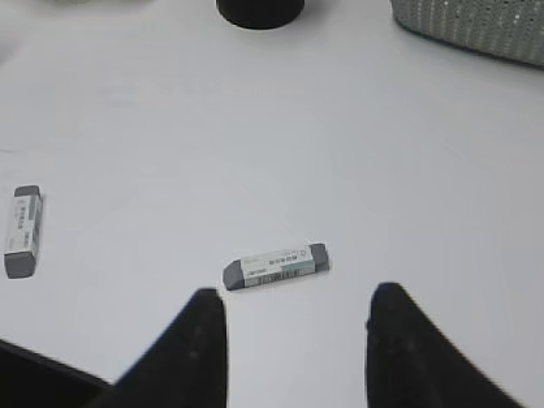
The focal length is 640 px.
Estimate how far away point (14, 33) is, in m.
0.516
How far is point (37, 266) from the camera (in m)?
0.389
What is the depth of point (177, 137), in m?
0.453
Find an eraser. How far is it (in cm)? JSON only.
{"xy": [276, 266], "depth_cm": 37.9}
